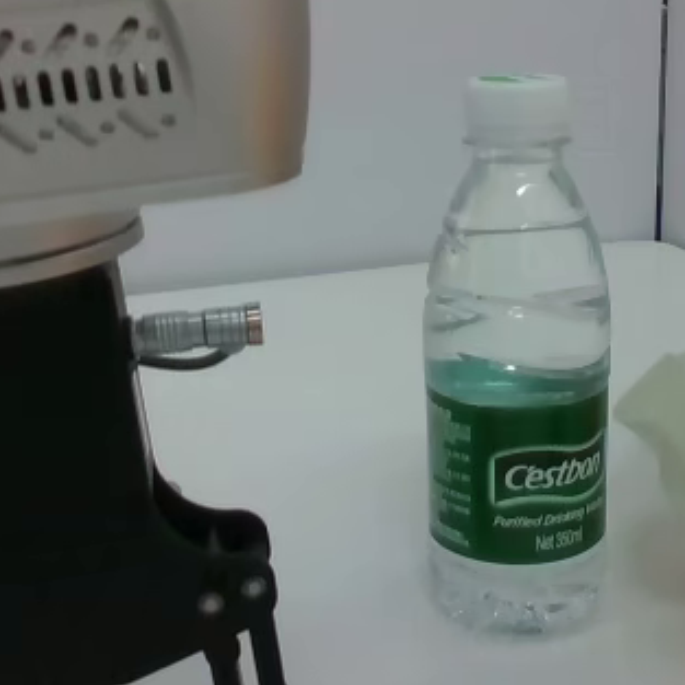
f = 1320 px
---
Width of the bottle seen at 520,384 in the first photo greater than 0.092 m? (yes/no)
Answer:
No
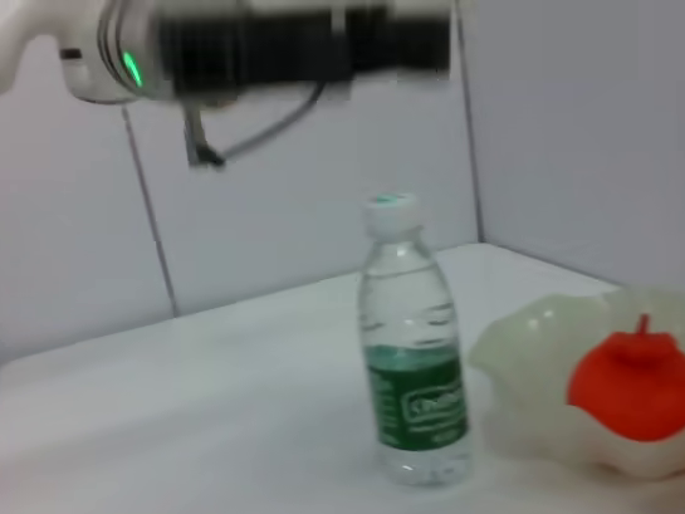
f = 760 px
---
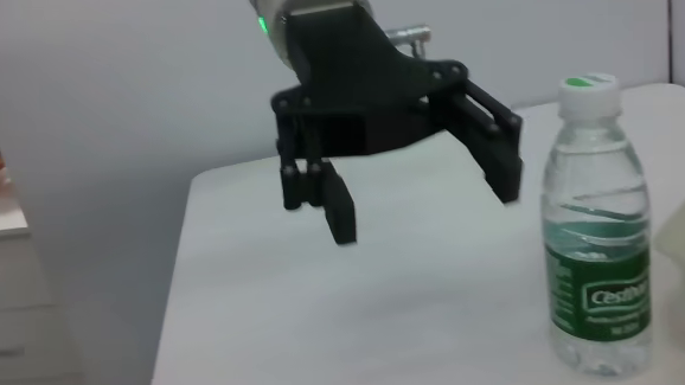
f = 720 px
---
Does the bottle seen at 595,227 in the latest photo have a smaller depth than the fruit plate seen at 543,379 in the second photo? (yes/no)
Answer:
Yes
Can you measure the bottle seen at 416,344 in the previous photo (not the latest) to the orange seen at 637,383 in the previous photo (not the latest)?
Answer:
0.133 m
